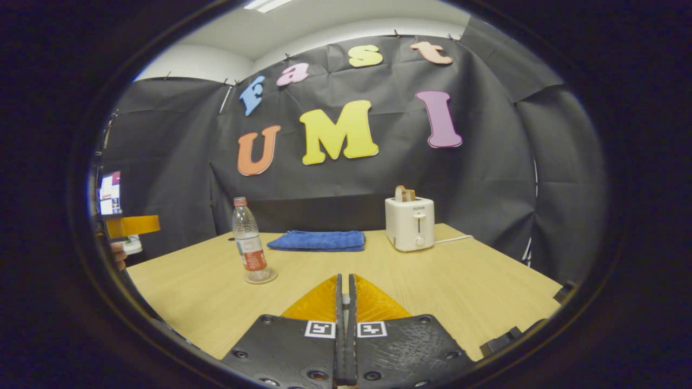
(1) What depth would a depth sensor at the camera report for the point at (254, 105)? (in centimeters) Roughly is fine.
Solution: about 82 cm
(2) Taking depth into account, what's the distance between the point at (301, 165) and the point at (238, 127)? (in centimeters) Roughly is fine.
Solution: about 55 cm
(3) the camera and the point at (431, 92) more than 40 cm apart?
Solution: yep
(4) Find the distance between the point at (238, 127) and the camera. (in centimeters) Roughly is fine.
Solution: about 84 cm
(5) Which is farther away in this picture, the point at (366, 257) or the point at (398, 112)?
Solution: the point at (398, 112)
